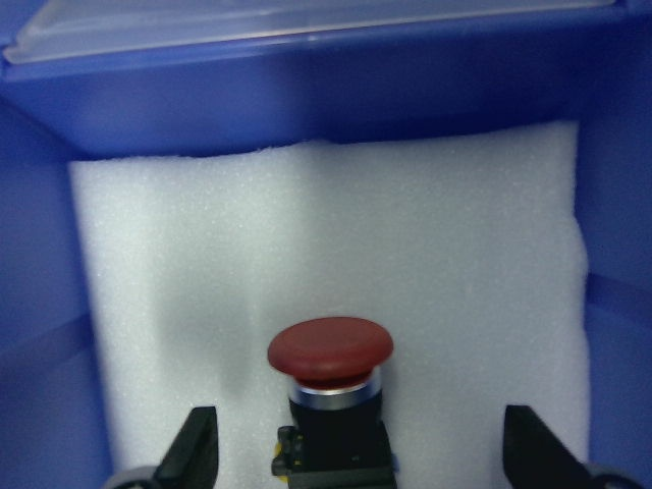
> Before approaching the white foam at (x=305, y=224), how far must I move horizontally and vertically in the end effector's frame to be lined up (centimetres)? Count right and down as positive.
[-2.1, -6.4]
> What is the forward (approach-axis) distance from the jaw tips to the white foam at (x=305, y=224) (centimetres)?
1.0
